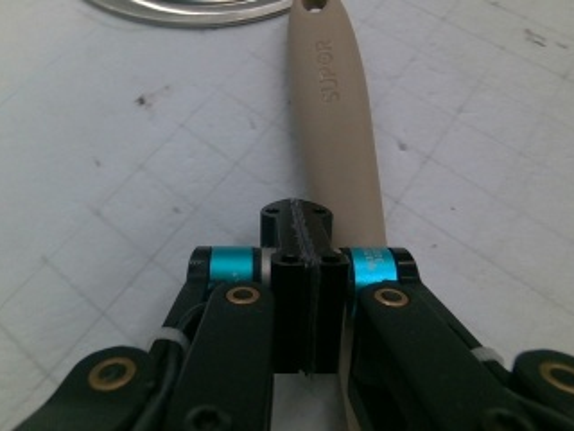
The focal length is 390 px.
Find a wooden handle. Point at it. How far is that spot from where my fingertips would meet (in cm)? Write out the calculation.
Where the fingertips would meet: pixel (288, 241), depth ≈ 11.4 cm
Wooden handle: pixel (329, 94), depth ≈ 12.5 cm
Forward = object depth - fingertip depth = 12.5 - 11.4 = 1.1 cm
Right of the fingertips ≈ 1.4 cm
Down from the fingertips ≈ -4.6 cm
Straight-line distance = sqrt(forward^2 + right^2 + down^2) = sqrt(1.1^2 + 1.4^2 + (-4.6)^2) = 4.9 cm
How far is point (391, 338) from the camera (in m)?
0.06
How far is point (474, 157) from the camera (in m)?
0.12
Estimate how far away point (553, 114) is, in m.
0.13
